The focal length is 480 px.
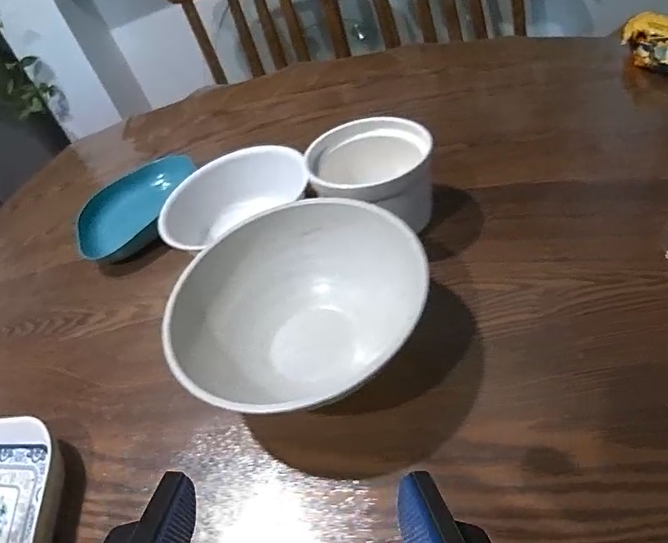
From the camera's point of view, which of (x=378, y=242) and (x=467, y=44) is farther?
(x=467, y=44)

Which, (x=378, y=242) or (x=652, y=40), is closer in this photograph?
(x=378, y=242)

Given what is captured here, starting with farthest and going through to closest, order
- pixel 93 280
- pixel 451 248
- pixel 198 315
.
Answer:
pixel 93 280 → pixel 451 248 → pixel 198 315

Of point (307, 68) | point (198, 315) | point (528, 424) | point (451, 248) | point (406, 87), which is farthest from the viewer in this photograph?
point (307, 68)

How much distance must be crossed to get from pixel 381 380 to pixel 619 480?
0.460 ft

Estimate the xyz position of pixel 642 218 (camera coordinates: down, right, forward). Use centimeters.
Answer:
(-4.8, 22.4, 29.9)

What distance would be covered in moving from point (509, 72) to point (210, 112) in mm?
365

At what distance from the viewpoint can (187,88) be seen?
1.487 meters

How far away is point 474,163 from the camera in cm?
37.8

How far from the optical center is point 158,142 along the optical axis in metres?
0.573

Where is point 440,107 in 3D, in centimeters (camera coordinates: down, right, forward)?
(-16.6, 10.6, 45.4)

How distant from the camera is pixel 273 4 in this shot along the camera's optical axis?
1143 millimetres

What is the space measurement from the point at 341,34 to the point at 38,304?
999 millimetres

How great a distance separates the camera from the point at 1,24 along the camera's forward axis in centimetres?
106.9

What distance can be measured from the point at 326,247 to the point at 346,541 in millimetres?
169

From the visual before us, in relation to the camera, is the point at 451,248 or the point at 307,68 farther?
the point at 307,68

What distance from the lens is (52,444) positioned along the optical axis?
0.821 ft

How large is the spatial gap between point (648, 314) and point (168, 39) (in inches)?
59.76

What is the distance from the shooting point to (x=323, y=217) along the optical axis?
11.41 inches

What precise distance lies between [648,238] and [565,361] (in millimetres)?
127

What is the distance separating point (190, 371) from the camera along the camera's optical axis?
0.758ft

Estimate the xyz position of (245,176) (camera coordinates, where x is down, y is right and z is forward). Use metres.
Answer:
(-0.079, -0.071, 0.385)

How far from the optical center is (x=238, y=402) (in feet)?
0.730
